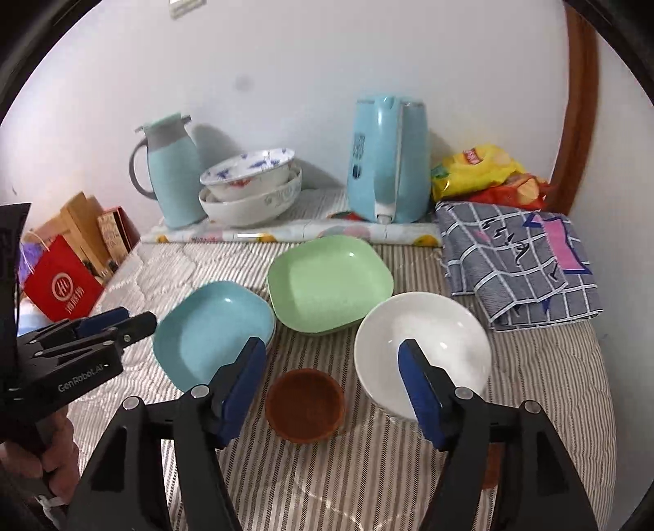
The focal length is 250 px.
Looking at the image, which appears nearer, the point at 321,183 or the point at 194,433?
the point at 194,433

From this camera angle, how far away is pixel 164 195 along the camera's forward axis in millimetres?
411

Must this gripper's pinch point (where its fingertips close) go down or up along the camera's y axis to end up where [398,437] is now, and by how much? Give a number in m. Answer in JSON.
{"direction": "down", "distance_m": 0.110}

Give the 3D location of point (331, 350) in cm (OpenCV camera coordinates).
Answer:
(-0.1, 7.8, 26.5)

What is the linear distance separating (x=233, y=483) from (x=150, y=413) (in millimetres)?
185

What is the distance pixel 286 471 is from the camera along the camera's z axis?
7.00 inches

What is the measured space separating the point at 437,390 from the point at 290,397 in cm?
17.5

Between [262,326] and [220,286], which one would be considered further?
[220,286]

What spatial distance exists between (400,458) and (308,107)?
551 mm

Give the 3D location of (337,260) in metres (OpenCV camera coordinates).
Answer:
(0.008, -0.025, 0.352)

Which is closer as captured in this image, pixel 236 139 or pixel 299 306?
pixel 299 306

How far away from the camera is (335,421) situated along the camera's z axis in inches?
7.47

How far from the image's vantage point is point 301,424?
199 millimetres

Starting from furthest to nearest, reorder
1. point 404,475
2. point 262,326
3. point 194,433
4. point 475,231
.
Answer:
1. point 475,231
2. point 262,326
3. point 404,475
4. point 194,433

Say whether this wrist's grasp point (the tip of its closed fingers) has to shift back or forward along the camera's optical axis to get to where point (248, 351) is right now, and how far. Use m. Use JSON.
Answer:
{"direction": "back", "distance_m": 0.028}

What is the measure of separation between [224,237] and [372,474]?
15.78 inches

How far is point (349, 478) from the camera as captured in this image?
17.1cm

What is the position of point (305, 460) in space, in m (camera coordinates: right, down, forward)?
(-0.024, 0.166, 0.185)

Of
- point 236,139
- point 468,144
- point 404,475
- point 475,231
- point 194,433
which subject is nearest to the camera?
point 194,433

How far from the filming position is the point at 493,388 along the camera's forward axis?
210 mm

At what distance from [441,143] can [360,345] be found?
43.5 cm

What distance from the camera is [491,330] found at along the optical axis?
0.257 metres

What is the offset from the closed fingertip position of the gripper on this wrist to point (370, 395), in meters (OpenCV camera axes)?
(0.027, 0.051, 0.043)

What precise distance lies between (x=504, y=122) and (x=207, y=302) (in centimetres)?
62.2

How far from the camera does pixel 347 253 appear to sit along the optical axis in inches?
13.73

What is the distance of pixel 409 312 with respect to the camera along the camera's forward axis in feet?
0.775

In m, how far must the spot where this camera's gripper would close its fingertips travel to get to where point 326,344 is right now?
0.146
